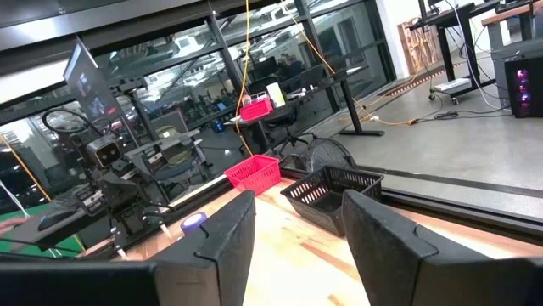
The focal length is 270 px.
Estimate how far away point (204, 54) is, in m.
3.91
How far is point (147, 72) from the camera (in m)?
3.67
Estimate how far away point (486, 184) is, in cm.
171.2
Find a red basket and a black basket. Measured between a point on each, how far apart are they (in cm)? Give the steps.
Red basket: pixel (259, 109), depth: about 256.9 cm
Black basket: pixel (314, 195), depth: about 52.8 cm
Gap in the image plane: about 54.4 cm
Depth gap = 256.9 - 52.8 = 204.1 cm
Total distance = sqrt(gap in the image plane^2 + depth gap^2) = sqrt(54.4^2 + 204.1^2) = 211.2 cm
